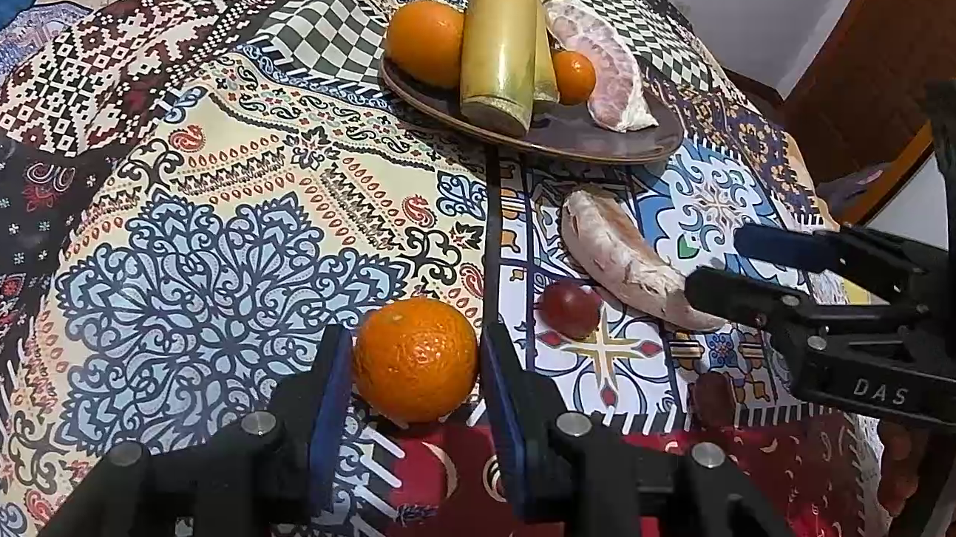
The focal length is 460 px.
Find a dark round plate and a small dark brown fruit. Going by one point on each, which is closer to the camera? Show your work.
Dark round plate: pixel (563, 131), depth ≈ 25.1 cm
Small dark brown fruit: pixel (571, 308), depth ≈ 16.7 cm
Compare the depths: 16.7 < 25.1
Closer: small dark brown fruit
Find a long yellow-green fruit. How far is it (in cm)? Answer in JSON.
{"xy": [501, 21], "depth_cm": 20.8}
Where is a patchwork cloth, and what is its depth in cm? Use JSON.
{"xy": [205, 148], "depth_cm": 18.4}
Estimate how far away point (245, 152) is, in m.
0.192
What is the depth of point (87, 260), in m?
0.130
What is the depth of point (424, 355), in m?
0.114
